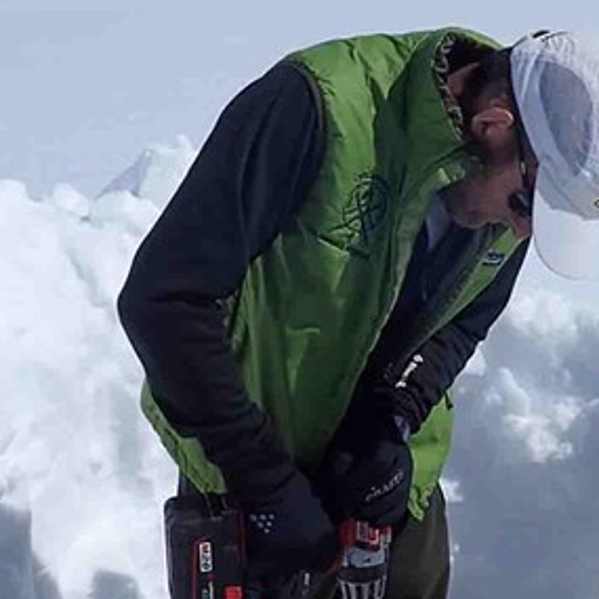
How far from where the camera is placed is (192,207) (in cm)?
220

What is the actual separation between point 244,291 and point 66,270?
6.26ft

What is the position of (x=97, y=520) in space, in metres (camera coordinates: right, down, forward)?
(-0.57, 0.62, 3.88)

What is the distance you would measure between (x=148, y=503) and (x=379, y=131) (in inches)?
81.5

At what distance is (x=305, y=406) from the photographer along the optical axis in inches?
103

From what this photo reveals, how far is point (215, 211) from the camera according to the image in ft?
7.19

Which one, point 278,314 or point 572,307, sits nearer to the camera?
point 278,314

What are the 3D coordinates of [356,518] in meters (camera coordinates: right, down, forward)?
(0.12, 0.44, 2.72)

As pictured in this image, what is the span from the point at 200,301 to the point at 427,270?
576 mm

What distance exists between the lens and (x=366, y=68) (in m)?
2.27

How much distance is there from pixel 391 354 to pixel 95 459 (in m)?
1.48

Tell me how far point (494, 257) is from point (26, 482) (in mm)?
1562

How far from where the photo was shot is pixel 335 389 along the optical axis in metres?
2.60

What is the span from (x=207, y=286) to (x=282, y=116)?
1.02 ft

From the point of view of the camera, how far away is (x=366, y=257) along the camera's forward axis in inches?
93.0

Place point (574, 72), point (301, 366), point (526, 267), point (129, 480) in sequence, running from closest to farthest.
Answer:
1. point (574, 72)
2. point (301, 366)
3. point (129, 480)
4. point (526, 267)

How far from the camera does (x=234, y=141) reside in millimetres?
2171

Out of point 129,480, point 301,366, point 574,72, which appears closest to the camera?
point 574,72

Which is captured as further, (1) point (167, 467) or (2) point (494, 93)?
(1) point (167, 467)

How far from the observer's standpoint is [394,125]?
2267 mm

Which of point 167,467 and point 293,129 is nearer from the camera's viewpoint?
point 293,129

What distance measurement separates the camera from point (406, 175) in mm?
2280

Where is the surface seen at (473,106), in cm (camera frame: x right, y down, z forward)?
(30, -33, 226)
